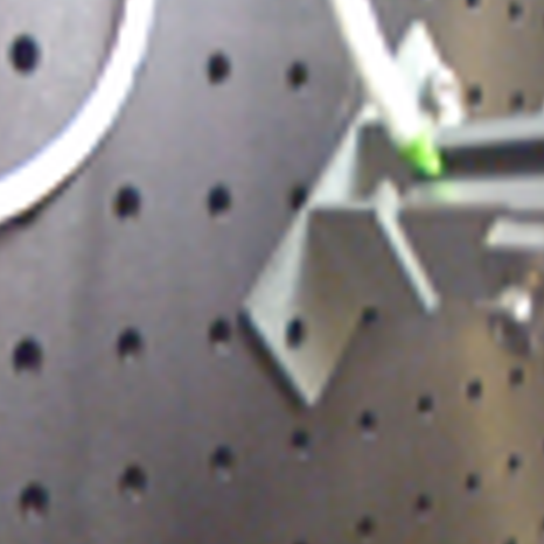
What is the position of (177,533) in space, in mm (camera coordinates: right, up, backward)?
(-23, -49, -177)

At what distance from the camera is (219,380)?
182mm

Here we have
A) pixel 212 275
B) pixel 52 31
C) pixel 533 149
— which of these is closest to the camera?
pixel 533 149

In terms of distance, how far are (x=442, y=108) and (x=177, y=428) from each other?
107 mm

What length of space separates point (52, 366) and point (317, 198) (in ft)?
0.252

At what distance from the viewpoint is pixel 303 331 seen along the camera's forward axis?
0.636 ft

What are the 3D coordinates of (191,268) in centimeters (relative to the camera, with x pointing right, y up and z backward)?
(-1.9, 0.1, -17.5)

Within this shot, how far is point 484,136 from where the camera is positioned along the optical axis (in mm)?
129

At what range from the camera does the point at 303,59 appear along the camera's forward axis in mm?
191

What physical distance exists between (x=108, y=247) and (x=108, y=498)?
0.144 ft

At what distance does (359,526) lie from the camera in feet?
0.739

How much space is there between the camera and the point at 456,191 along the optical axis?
0.404 feet

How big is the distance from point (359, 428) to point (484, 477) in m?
0.064

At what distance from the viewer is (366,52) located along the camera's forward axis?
12.3 centimetres

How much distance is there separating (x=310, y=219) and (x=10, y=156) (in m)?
0.079

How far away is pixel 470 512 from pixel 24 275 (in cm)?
16.4

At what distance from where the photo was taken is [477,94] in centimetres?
23.7

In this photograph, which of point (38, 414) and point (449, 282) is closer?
point (449, 282)

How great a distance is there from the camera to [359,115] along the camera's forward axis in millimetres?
204

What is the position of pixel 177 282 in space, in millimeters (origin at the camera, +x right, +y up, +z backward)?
(-22, -2, -173)

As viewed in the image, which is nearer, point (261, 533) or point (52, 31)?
point (52, 31)

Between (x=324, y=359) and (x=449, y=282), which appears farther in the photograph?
(x=324, y=359)

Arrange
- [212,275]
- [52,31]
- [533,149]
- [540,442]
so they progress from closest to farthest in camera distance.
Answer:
[533,149]
[52,31]
[212,275]
[540,442]
